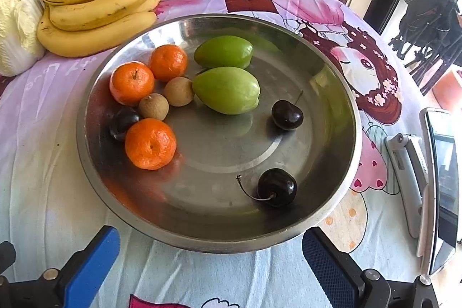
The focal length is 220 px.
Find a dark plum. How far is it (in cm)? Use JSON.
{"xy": [123, 122], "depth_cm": 16.0}
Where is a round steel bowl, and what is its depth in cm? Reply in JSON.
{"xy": [344, 96], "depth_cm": 16.0}
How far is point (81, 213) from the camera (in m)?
0.144
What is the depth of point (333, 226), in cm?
14.0
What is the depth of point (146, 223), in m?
0.117
